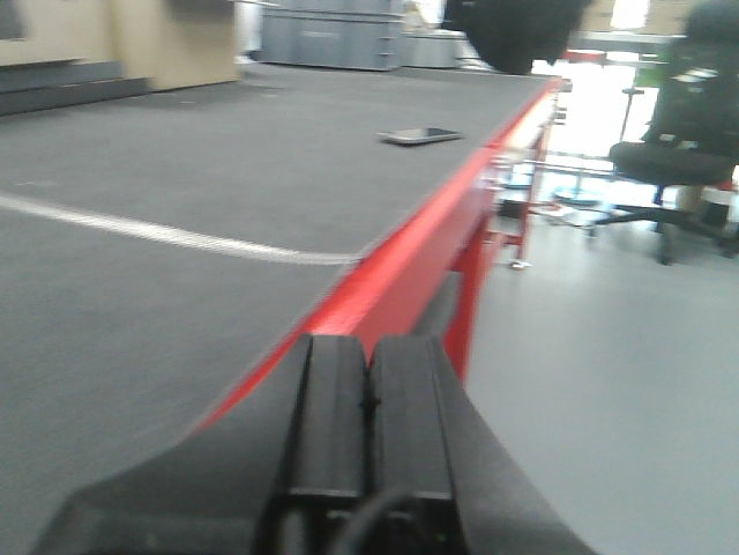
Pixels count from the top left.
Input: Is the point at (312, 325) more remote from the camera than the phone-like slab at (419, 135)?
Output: no
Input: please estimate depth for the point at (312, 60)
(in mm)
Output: around 2414 millimeters
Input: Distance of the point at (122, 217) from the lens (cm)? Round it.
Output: around 60 centimeters
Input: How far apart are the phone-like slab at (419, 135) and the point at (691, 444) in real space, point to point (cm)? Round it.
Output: around 106 centimeters
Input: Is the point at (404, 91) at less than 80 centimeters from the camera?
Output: no
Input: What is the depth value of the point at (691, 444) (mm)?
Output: around 1412 millimeters
